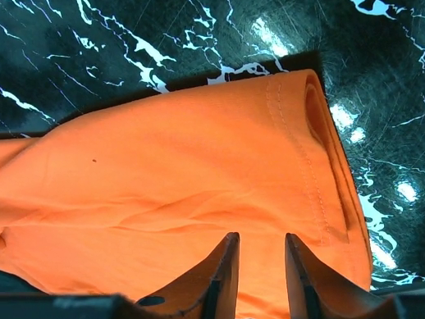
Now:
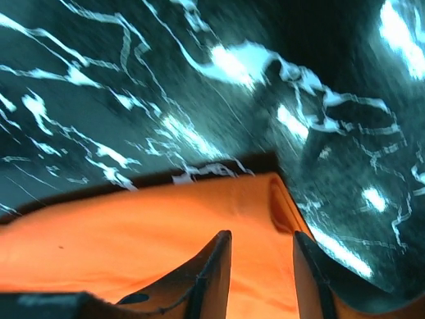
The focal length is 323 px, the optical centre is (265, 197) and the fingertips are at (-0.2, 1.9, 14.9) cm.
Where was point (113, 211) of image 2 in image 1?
[146, 119]
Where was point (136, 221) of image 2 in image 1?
[167, 128]
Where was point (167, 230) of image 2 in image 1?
[197, 140]
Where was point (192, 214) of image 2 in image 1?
[223, 120]
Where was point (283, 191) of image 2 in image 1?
[320, 95]
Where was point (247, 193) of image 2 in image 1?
[282, 97]
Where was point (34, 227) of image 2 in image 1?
[69, 138]
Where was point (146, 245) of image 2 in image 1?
[175, 159]
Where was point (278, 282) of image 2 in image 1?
[305, 209]
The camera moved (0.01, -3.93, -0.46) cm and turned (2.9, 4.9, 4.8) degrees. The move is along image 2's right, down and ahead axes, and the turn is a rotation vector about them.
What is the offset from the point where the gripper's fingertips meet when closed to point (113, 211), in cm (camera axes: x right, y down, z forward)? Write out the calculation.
Match in image 1: (146, 119)
Lens distortion: small
Without the rotation = (146, 119) rotated by (-2.9, -4.9, -4.8) degrees = (109, 145)
Disparity in y = 145 - 211 = -66 px
Pixels from centre = 145 - 197 = -52 px
Depth = (focal length * move down - pixels from centre * move ahead) / disparity = (323 * (-3.93) - (-52) * (-0.46)) / (-66) = (-1269.39 - 23.92) / (-66) = -1293.31 / (-66) = 19.6 cm
Right of the camera = (x - centre x) * depth / focal length = (113 - 265) * 19.6 / 323 = -9.2 cm
Down from the camera = (y - centre y) * depth / focal length = (211 - 197) * 19.6 / 323 = 0.8 cm
Offset = (right, down, depth) - fingertips = (-9.2, 0.8, 19.6) - (-0.2, 1.9, 14.9) = (-9.0, -1.1, 4.7) cm
Between the fingers? no
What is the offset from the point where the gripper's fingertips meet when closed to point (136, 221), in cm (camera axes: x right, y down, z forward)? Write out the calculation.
Match in image 1: (167, 128)
Lens distortion: small
Without the rotation = (167, 128) rotated by (-2.9, -4.9, -4.8) degrees = (132, 153)
Disparity in y = 153 - 221 = -68 px
Pixels from centre = 153 - 197 = -44 px
Depth = (focal length * move down - pixels from centre * move ahead) / disparity = (323 * (-3.93) - (-44) * (-0.46)) / (-68) = (-1269.39 - 20.24) / (-68) = -1289.63 / (-68) = 19.0 cm
Right of the camera = (x - centre x) * depth / focal length = (136 - 265) * 19.0 / 323 = -7.6 cm
Down from the camera = (y - centre y) * depth / focal length = (221 - 197) * 19.0 / 323 = 1.4 cm
Offset = (right, down, depth) - fingertips = (-7.6, 1.4, 19.0) - (-0.2, 1.9, 14.9) = (-7.4, -0.5, 4.1) cm
Between the fingers? no
